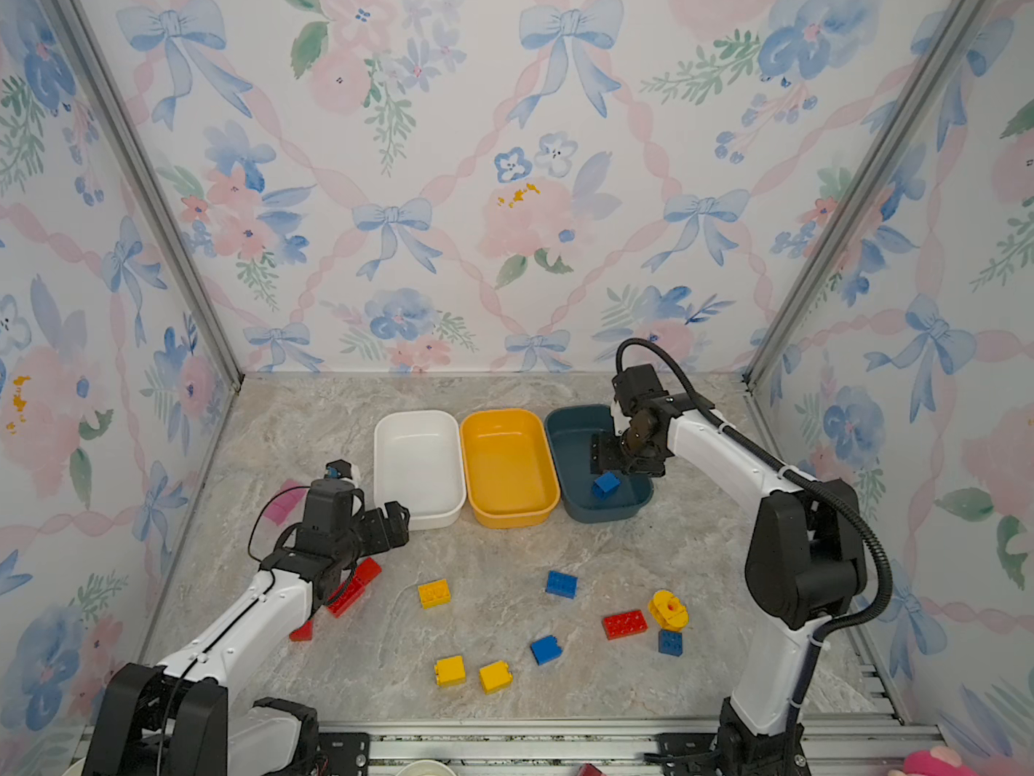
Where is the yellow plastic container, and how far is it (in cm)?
(508, 461), 107.0 cm
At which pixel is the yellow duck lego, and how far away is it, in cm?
(665, 607), 87.2 cm
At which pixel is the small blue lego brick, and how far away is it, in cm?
(671, 642), 84.6 cm
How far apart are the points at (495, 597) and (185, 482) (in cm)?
64.5
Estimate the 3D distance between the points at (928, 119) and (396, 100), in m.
0.798
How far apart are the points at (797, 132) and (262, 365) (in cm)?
111.1
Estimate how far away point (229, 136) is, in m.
0.869
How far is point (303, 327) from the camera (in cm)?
116.8
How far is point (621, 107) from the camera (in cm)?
84.7
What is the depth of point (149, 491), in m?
0.944
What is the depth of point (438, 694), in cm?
81.3
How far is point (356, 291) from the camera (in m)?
1.101
